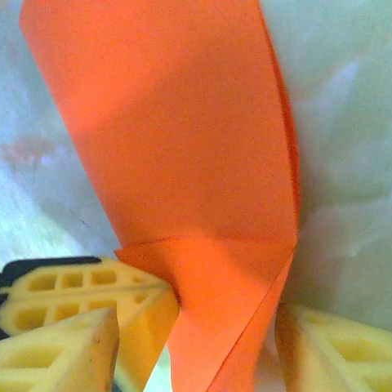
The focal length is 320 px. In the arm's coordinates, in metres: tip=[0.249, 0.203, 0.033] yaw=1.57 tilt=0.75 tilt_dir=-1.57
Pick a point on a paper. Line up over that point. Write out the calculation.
Paper: at (188, 164)
Spot straight below the gripper: (235, 288)
Error right in the picture ≈ -0.021 m
Error up in the picture ≈ 0.038 m
Picture right, in the arm's axes = (cos(yaw), sin(yaw)) = (cos(1.57), sin(1.57)) = (0.001, 1.000)
Picture up, in the arm's axes = (-sin(yaw), cos(yaw)) = (-1.000, 0.001)
Move = error right * picture right + error up * picture up = -0.021 * (0.001, 1.000) + 0.038 * (-1.000, 0.001) = (-0.038, -0.021) m
Goal = tip + move = (0.249, 0.203) + (-0.038, -0.021) = (0.211, 0.182) m
Length of the move = sqrt((-0.038)^2 + (-0.021)^2) = 0.043 m
Lined up already (within 0.02 m)? 0.043 >= 0.02, so no
